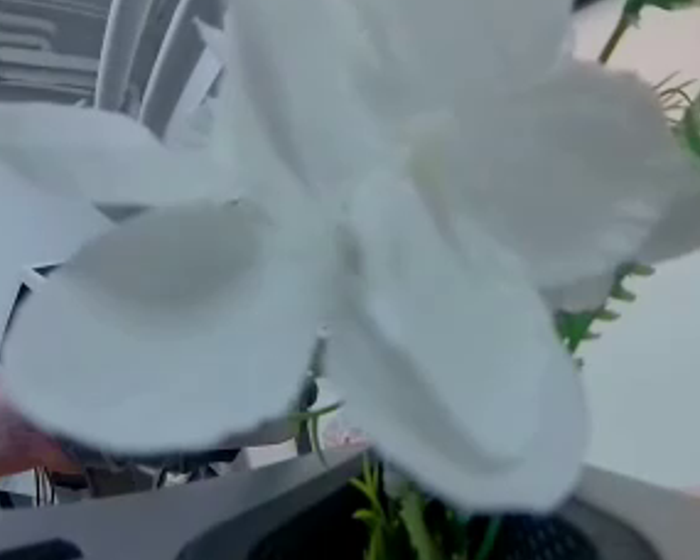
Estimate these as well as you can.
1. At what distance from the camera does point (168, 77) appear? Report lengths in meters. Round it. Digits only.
1.29
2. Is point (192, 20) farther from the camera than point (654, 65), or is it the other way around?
point (192, 20)
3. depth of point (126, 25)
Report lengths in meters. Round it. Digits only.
0.98
